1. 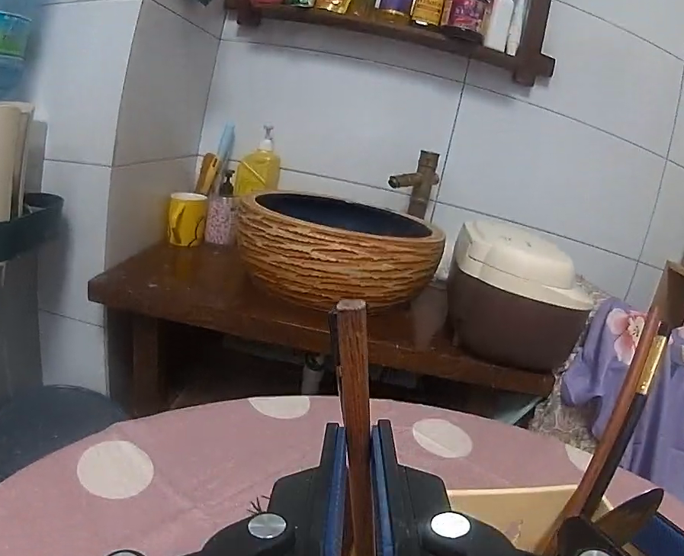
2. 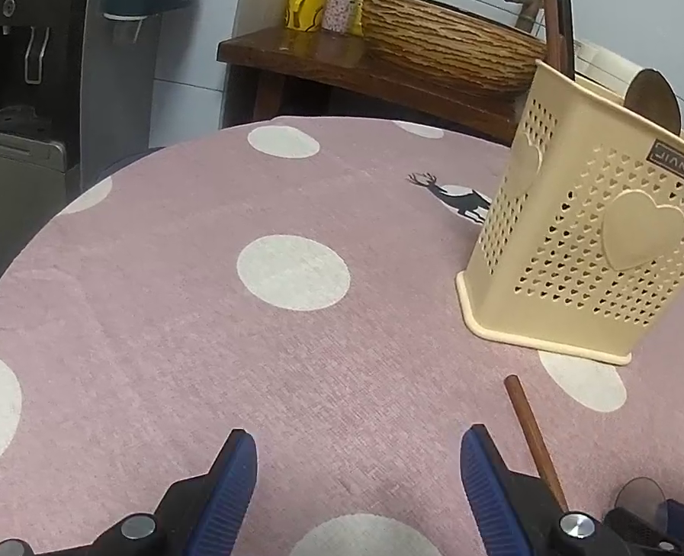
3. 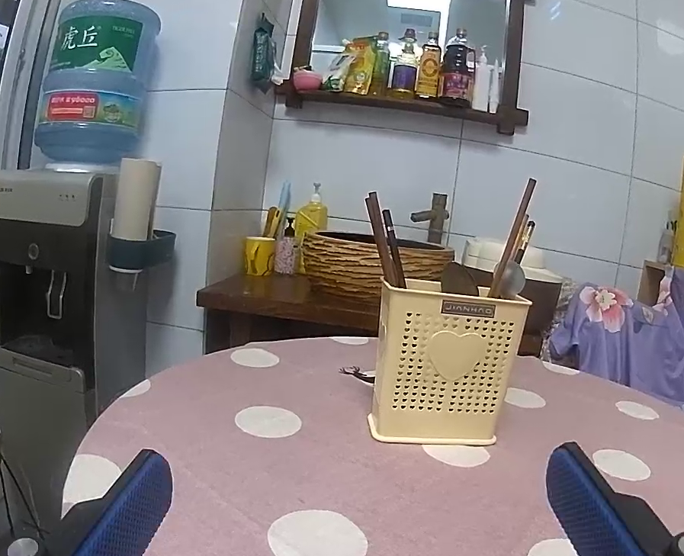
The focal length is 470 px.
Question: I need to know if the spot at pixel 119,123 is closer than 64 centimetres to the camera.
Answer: no

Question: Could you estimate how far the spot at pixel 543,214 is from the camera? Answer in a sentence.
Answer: The camera is 136.2 centimetres from the spot at pixel 543,214.

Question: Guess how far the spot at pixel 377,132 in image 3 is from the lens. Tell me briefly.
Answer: Somewhere near 139.0 centimetres.

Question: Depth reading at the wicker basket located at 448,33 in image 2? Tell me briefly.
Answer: Somewhere near 68.1 centimetres.

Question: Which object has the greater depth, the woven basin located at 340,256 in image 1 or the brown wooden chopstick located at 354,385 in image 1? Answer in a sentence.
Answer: The woven basin is further away.

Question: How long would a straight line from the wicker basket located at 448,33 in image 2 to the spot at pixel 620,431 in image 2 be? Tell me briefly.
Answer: Looks like 67.0 centimetres.

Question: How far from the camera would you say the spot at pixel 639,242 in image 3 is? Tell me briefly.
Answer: Estimated at 132.8 centimetres.

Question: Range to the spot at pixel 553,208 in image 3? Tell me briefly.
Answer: Somewhere near 135.5 centimetres.

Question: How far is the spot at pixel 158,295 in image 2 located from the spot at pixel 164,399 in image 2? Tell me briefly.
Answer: Around 6.8 centimetres.

